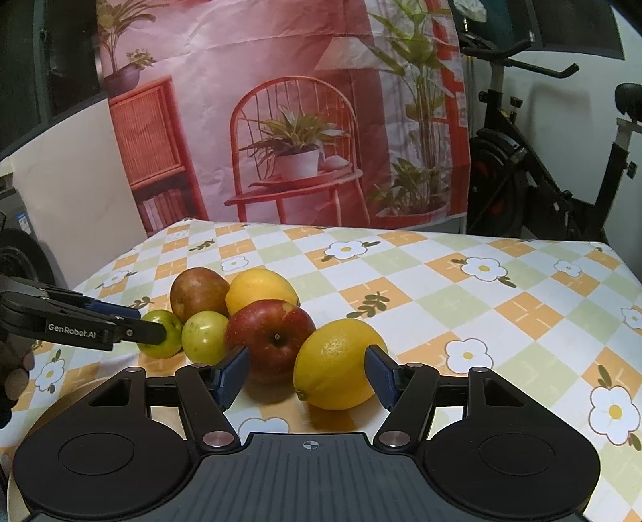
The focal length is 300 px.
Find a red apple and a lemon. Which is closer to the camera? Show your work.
Red apple: at (273, 329), depth ≈ 20.0 cm
Lemon: at (331, 379), depth ≈ 16.4 cm
Depths: 16.4 < 20.0
Closer: lemon
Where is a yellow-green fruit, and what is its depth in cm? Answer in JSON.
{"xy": [204, 330], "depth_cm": 22.8}
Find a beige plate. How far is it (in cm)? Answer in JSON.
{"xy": [168, 415], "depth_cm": 17.4}
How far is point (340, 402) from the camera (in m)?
0.168
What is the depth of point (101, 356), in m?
0.274
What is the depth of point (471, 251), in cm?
33.9
